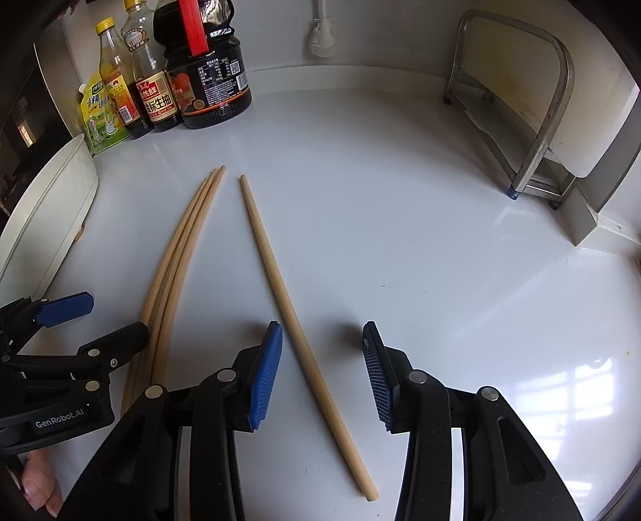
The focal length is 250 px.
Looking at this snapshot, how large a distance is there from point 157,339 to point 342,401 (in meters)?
0.115

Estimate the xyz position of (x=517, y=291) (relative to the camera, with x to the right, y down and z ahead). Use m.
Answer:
(0.135, 0.012, 0.130)

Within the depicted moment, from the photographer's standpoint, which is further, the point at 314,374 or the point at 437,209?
the point at 437,209

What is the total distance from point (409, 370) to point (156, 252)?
7.24 inches

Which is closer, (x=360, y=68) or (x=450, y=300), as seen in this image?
(x=450, y=300)

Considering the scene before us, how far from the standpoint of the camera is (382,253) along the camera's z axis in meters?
0.148

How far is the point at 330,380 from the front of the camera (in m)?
0.115

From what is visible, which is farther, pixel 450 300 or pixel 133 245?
pixel 133 245

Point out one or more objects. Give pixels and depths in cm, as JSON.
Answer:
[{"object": "single chopstick", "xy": [287, 299], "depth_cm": 13.5}, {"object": "white counter", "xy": [421, 241], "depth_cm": 15.1}]

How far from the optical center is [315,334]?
4.97 inches

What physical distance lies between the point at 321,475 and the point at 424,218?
0.171 meters

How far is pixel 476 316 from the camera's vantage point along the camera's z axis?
0.125 m

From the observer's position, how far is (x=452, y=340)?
0.393ft

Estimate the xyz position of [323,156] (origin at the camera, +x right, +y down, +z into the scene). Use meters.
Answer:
(0.002, -0.101, 0.197)

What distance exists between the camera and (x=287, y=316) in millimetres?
131

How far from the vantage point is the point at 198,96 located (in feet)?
0.682

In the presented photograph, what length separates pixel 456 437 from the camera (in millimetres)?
94

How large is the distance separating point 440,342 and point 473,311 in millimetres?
30
